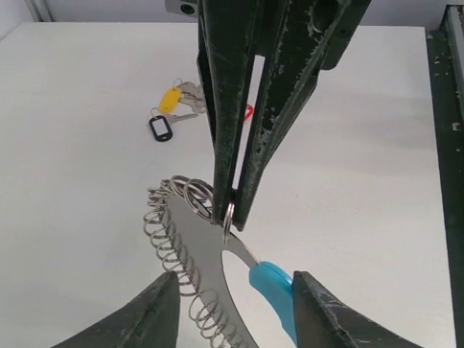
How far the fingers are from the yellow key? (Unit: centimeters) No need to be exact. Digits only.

45

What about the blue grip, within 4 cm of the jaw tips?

Yes

